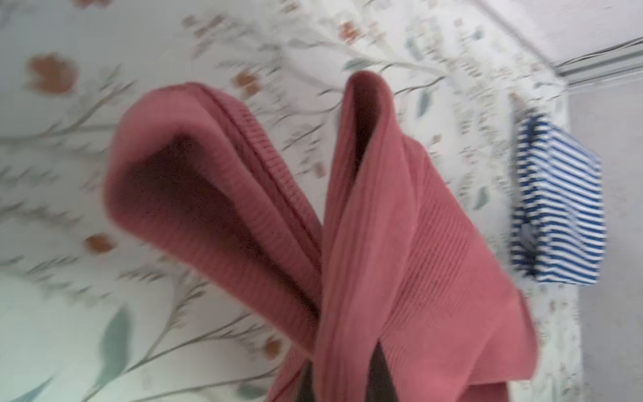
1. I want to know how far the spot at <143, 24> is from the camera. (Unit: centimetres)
~14.8 cm
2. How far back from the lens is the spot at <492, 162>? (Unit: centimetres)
~33.5 cm
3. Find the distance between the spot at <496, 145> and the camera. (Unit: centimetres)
~33.9 cm
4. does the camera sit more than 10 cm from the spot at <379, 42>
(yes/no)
yes
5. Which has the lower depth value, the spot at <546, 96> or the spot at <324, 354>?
the spot at <324, 354>
